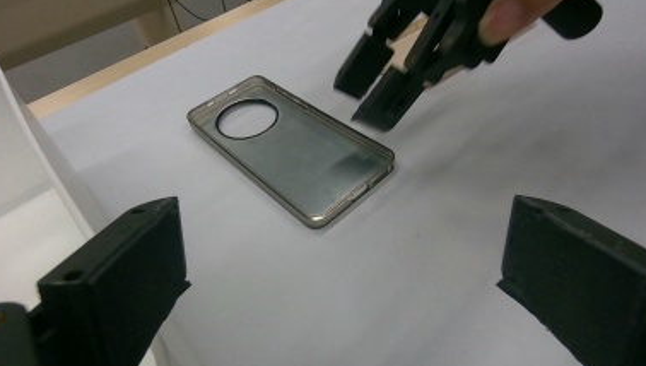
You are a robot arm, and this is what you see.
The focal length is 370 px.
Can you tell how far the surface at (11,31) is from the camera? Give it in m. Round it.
1.27
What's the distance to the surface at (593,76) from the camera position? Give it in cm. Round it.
31
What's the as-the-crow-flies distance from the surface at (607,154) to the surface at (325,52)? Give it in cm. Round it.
26
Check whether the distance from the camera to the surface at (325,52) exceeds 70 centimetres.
Nope.
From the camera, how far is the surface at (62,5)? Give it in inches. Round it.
52
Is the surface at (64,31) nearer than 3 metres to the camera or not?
Yep.
